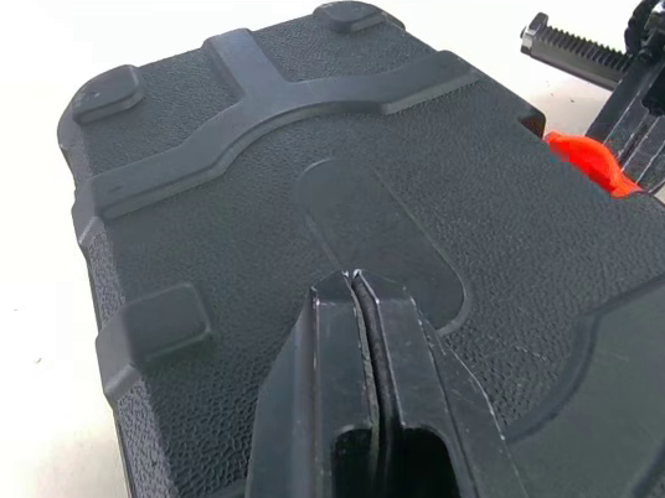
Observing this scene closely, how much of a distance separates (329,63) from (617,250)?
117mm

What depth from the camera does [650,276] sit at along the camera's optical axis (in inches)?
4.53

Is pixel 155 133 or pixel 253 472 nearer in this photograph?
pixel 253 472

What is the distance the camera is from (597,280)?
0.117m

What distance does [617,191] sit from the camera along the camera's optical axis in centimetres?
14.1

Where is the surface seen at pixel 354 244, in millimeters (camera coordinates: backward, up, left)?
(-128, 1, -6)

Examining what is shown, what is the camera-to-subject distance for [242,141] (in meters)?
0.155

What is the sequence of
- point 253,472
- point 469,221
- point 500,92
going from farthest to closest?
point 500,92 → point 469,221 → point 253,472

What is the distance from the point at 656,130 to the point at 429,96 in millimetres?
68

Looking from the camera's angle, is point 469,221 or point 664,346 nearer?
point 664,346

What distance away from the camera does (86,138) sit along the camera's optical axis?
0.556ft

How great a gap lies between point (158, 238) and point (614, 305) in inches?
4.53

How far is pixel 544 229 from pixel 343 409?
8.9 centimetres

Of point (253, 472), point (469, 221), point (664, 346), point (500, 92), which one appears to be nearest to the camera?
point (253, 472)

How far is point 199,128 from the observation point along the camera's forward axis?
0.164 meters

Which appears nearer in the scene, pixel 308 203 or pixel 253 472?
pixel 253 472

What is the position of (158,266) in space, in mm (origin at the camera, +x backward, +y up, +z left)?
(-129, -5, 46)

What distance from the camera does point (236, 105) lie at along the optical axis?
0.553ft

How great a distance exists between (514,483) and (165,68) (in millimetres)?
192

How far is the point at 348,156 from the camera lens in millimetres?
148

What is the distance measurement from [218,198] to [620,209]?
0.109m

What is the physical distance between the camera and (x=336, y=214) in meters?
0.134

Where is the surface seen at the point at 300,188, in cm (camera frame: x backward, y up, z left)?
(-14.1, 1.7, 0.9)
